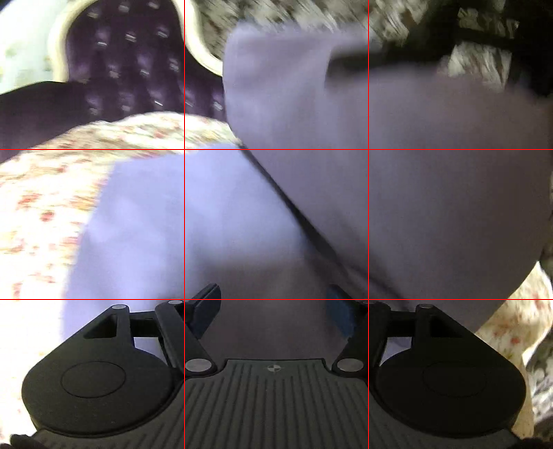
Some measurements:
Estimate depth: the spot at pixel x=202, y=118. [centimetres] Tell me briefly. The spot at pixel x=202, y=118 sits 62.5 cm from the camera.
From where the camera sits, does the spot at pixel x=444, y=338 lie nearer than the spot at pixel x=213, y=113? yes
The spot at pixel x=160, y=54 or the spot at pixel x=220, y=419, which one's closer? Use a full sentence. Between the spot at pixel x=220, y=419 and the spot at pixel x=160, y=54, the one more in the foreground is the spot at pixel x=220, y=419.
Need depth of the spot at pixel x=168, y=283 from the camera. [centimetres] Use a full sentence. The camera sees the spot at pixel x=168, y=283 at a depth of 18.8 cm.
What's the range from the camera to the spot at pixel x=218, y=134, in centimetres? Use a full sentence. In camera coordinates, the spot at pixel x=218, y=134 has a depth of 55.6 cm.
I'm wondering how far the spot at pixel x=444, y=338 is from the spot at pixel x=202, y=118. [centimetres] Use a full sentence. The vector from the spot at pixel x=202, y=118 to the spot at pixel x=444, y=338 has a length of 69.5 cm.
